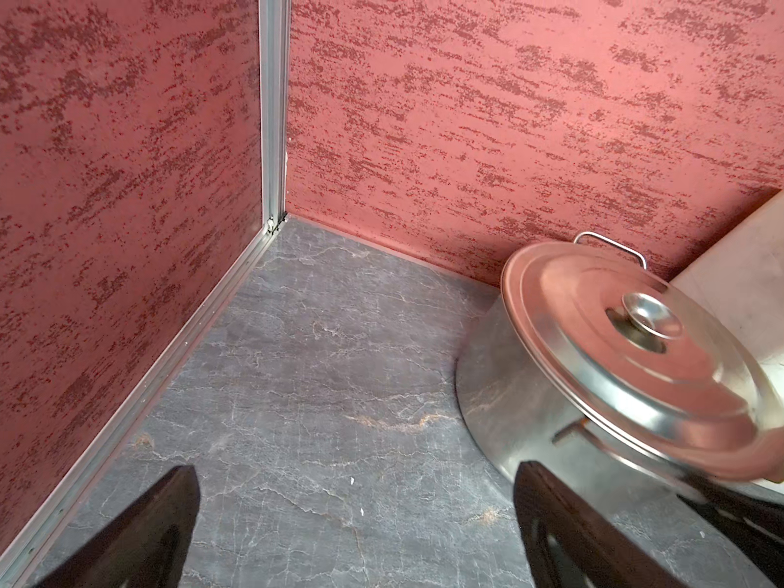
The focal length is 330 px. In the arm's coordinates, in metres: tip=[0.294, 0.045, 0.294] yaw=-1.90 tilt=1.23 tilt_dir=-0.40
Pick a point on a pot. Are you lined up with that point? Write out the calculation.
Pot: pixel (606, 382)
Spot straight below the gripper: (295, 579)
Error right in the image ~ 0.229 m
Error up in the image ~ 0.107 m
Image right, in the arm's axes = (cos(yaw), sin(yaw)) = (cos(-1.90), sin(-1.90)) = (-0.323, -0.946)
Image up, in the arm's axes = (-sin(yaw), cos(yaw)) = (0.946, -0.323)
Move = error right * image right + error up * image up = 0.229 * (-0.323, -0.946) + 0.107 * (0.946, -0.323) = (0.027, -0.251) m
Goal = tip + move = (0.294, 0.045) + (0.027, -0.251) = (0.321, -0.206) m
Length of the move = sqrt(0.027**2 + (-0.251)**2) = 0.252 m
Lined up (within 0.02 m)? 0.252 >= 0.02, so no
